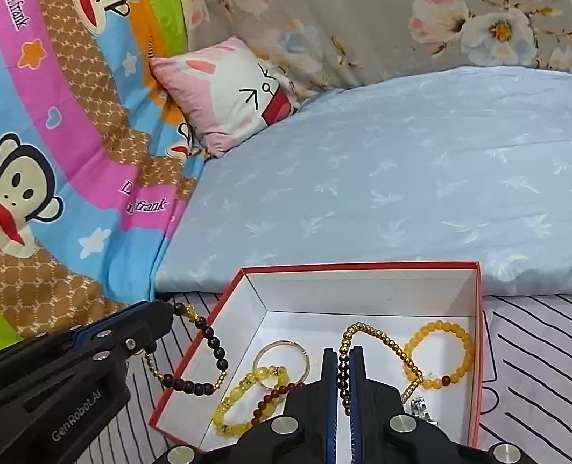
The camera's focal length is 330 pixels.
How far apart are the surface at (127, 63) and the surface at (292, 183) in real space, point to point (millimetres)?

532 millimeters.

How far is the surface at (324, 73) from where the picture was taken (millimetres)?

977 millimeters.

What's the camera's distance to the surface at (292, 183) (millimetres)?

539 millimeters.

Which sits closer to the camera, the surface at (124, 87) or the surface at (97, 275), in this frame?

The surface at (97, 275).

Tell me the distance between the camera and the surface at (387, 147). Report lengths in millimetres.

540 millimeters.

What depth would a depth sensor at the camera report for the surface at (127, 63) (millimetres)?

660 millimeters.

Quick check: how far is the surface at (324, 73) from the surface at (387, 147) (millimetres)?

569 millimeters.

How far does the surface at (546, 397) lie from the point of view of this shot (millimetres)?

163 millimeters.

